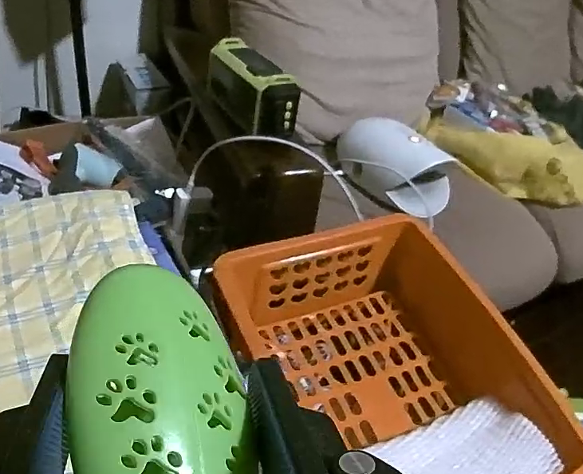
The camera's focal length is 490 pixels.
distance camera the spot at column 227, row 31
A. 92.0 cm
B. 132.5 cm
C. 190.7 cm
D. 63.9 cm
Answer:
A
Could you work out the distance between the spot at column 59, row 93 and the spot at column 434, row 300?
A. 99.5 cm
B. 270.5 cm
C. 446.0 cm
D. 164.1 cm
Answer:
A
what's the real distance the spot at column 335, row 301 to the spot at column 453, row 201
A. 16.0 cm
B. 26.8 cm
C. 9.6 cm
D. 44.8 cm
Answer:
D
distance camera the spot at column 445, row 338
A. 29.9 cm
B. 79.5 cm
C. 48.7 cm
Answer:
C
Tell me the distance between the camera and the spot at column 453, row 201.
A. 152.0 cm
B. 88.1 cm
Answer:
B
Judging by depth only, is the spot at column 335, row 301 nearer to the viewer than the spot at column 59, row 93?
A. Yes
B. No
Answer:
A
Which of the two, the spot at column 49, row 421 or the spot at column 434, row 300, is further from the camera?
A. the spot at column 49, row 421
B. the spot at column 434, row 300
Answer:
B
